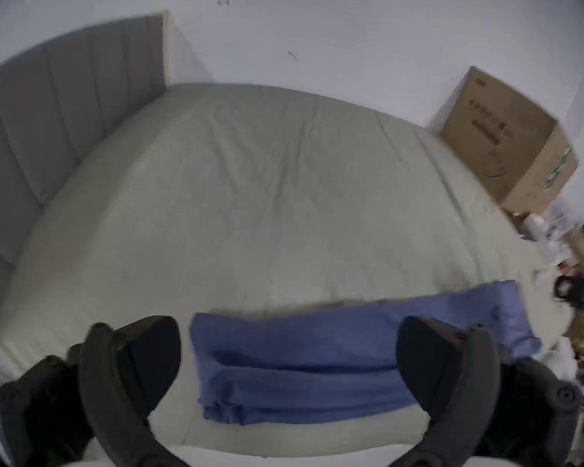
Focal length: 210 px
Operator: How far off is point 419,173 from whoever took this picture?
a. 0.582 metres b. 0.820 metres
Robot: a. 0.582 metres
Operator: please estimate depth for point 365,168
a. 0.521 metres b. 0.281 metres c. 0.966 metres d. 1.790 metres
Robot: a. 0.521 metres
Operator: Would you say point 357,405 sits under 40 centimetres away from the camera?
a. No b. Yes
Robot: b. Yes
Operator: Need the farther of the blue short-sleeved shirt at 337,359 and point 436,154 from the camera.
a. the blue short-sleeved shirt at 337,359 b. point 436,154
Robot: b. point 436,154
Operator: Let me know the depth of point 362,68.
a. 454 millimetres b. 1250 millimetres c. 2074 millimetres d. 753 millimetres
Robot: d. 753 millimetres
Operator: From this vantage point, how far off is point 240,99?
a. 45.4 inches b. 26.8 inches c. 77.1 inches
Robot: b. 26.8 inches
